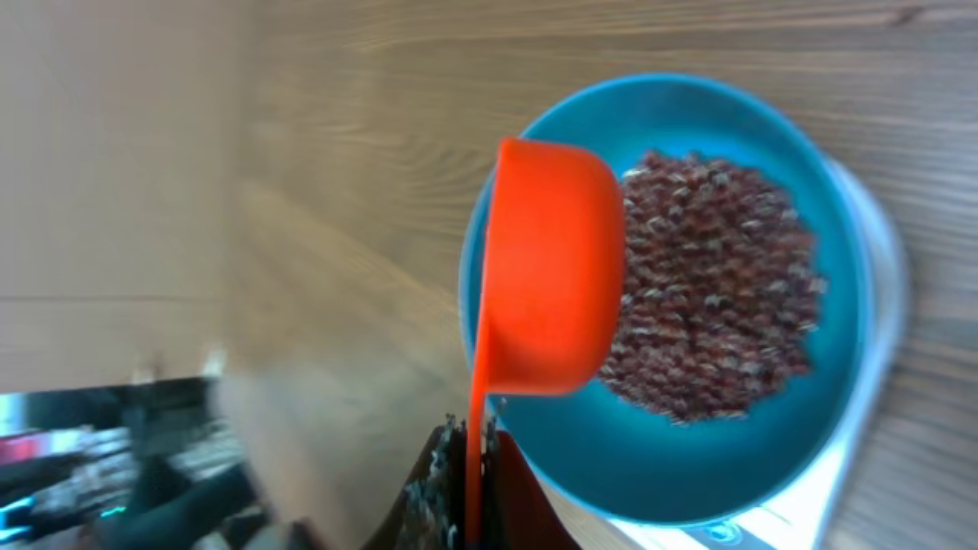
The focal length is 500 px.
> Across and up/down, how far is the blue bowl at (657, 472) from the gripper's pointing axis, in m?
Move the gripper 0.071 m right and 0.089 m down.
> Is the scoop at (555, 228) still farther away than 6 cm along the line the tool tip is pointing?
no
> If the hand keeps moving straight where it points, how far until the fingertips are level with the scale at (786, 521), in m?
Around 0.079 m to go.
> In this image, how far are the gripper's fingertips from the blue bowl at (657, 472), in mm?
Estimated at 139 mm.
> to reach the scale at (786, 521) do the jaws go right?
yes
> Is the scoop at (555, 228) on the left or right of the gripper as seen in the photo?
I'd say right.
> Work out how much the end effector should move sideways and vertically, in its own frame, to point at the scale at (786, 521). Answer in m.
Aligning the claw with the scale at (786, 521) in the tool frame takes 0.131 m right and 0.117 m down.
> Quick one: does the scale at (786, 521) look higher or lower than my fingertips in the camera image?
In the camera image, the scale at (786, 521) appears lower than the fingertips.
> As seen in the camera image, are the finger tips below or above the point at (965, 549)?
In the camera image, the finger tips are above the point at (965, 549).
